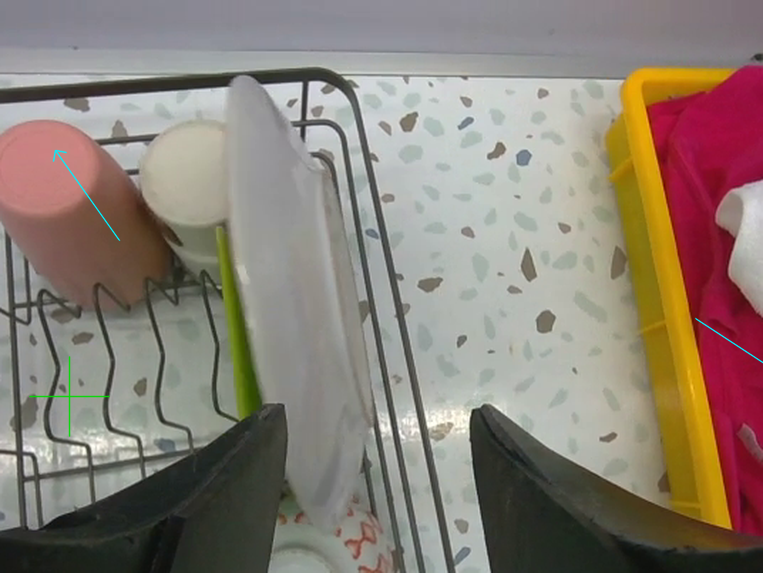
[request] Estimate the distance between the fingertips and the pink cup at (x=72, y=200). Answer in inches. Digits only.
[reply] 8.1
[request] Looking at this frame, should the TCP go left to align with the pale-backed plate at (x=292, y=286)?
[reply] yes
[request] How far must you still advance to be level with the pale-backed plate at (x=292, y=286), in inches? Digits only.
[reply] 3.0
